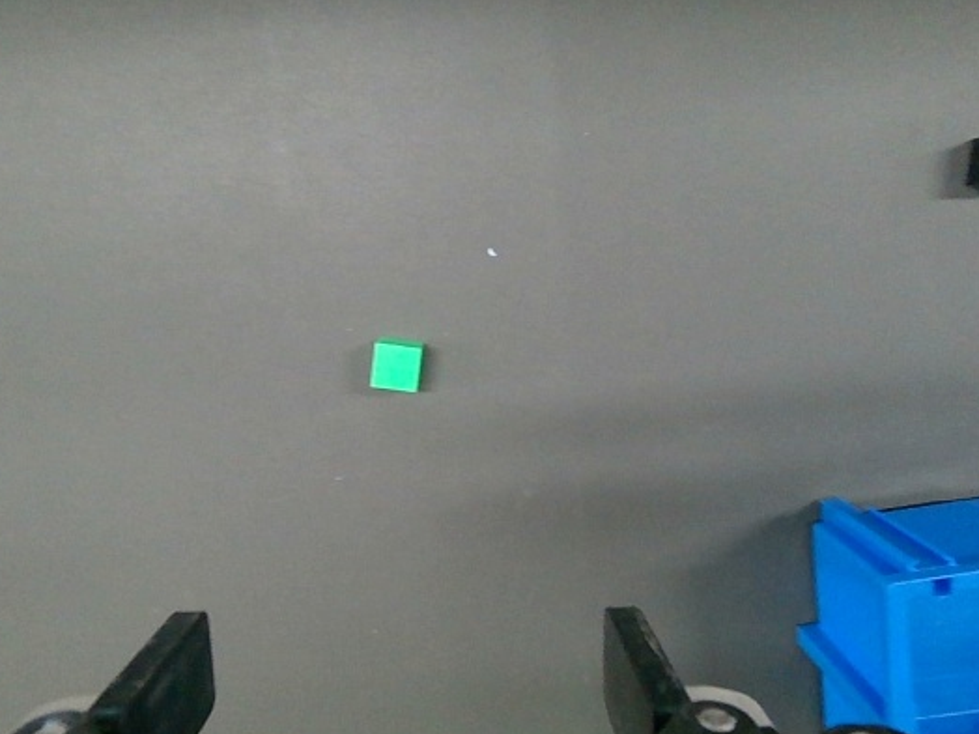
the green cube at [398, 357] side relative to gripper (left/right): Left
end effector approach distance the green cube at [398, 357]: 16 inches
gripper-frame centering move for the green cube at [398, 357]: Left 1 inch; up 2 inches
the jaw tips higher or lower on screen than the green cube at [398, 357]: Lower
